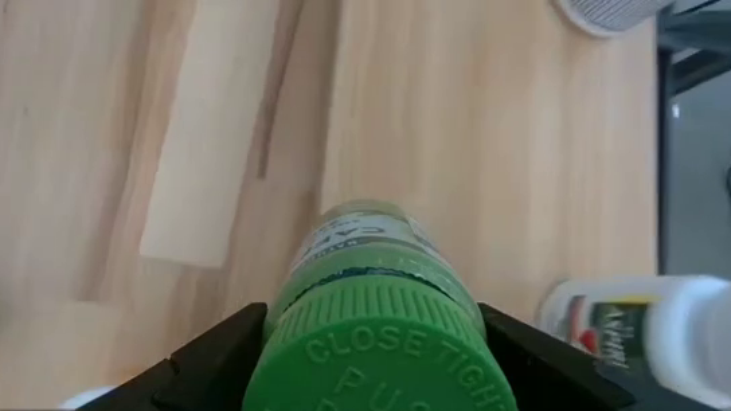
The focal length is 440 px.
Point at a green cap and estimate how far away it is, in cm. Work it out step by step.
Pixel: (379, 403)
Edges: (251, 379), (504, 379)
Span in pixels = 504 - 251 = 253 px
True span: about 3.7 cm
Depth = focal length * true span / span in pixels = 440 * 3.7 / 253 = 6.4 cm
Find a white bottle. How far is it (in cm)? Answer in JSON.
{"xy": [672, 328], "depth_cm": 15.6}
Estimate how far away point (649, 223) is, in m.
0.248
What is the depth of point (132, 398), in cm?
6.1
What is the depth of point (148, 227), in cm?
21.7
